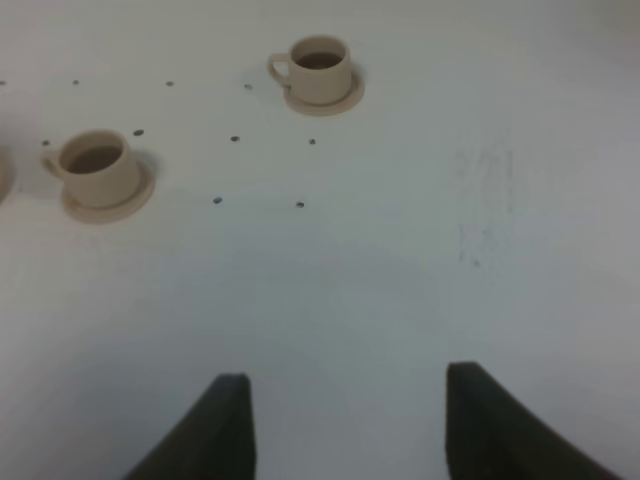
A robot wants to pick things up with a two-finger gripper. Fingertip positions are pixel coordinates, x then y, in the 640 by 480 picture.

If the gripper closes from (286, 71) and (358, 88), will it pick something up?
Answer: Yes

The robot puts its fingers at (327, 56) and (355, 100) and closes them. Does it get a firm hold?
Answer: Yes

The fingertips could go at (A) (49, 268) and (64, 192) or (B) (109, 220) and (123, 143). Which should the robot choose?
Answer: B

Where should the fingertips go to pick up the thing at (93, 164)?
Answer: [[32, 188], [155, 175]]

